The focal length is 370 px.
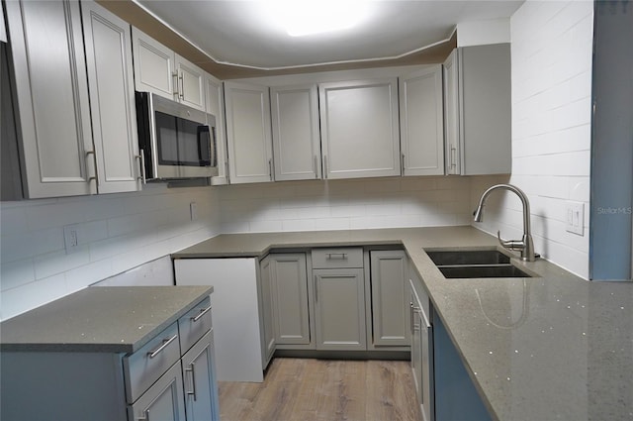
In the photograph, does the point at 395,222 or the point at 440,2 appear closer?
the point at 440,2

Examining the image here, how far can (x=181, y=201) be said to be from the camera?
9.04 feet

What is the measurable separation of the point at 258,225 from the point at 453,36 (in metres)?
2.19

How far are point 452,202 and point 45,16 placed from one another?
116 inches

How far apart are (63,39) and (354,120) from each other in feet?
6.55

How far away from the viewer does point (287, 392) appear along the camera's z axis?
2441 millimetres

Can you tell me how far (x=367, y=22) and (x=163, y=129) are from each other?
136cm

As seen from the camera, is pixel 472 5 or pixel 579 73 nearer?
pixel 579 73

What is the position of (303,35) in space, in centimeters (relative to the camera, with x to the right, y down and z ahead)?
(-9, -113, 237)

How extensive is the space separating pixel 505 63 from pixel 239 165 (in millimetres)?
1986

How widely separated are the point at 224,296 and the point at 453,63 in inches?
86.9

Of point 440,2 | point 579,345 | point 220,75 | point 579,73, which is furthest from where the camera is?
point 220,75

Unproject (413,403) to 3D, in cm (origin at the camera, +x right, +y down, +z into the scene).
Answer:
(60, 119, 225)

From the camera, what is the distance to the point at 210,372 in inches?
69.4

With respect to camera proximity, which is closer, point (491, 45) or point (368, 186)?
point (491, 45)

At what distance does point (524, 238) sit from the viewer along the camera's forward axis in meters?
1.90

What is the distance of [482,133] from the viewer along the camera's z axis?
2367mm

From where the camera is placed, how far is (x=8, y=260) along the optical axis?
1406 millimetres

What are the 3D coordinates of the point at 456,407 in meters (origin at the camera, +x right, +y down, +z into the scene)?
(0.63, 0.89, 1.65)

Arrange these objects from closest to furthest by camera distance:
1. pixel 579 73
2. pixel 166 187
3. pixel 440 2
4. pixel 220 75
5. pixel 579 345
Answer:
pixel 579 345, pixel 579 73, pixel 440 2, pixel 166 187, pixel 220 75

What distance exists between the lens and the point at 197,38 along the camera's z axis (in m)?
2.39

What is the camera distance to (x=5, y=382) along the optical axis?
1.24 m

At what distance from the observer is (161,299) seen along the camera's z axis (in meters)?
1.59
